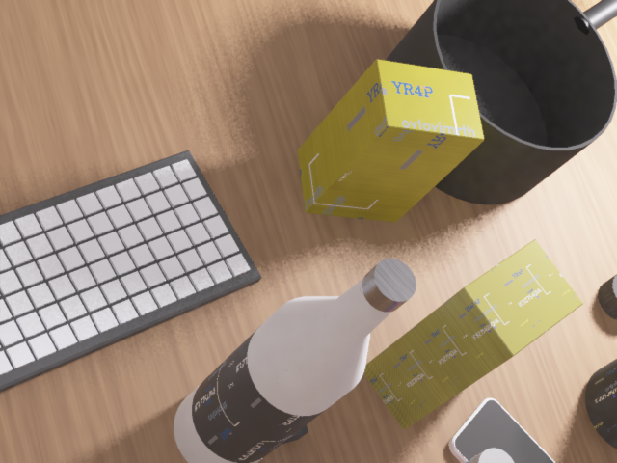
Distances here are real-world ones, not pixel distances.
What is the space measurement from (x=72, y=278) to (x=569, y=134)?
537mm

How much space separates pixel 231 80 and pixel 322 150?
4.67 inches

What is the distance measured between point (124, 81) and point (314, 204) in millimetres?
199

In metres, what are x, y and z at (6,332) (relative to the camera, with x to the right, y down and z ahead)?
(-0.229, 0.076, 1.071)

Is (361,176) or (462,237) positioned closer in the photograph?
(361,176)

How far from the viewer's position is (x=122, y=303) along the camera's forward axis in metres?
1.124

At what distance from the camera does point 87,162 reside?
118.8 centimetres

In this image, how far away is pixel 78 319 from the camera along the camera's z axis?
3.623 feet

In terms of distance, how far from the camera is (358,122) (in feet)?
3.880

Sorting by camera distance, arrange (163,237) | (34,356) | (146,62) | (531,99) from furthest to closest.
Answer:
(531,99) > (146,62) > (163,237) > (34,356)

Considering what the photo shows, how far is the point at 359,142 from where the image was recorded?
46.37 inches

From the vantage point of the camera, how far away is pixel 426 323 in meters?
1.123

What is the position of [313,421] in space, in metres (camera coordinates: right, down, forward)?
(0.004, 0.157, 1.171)

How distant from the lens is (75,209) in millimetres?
1143

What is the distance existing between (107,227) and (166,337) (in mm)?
101

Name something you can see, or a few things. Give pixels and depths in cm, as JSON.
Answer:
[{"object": "box", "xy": [471, 334], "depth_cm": 108.9}]

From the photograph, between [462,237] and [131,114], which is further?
[462,237]

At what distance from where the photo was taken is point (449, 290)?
129.3 centimetres
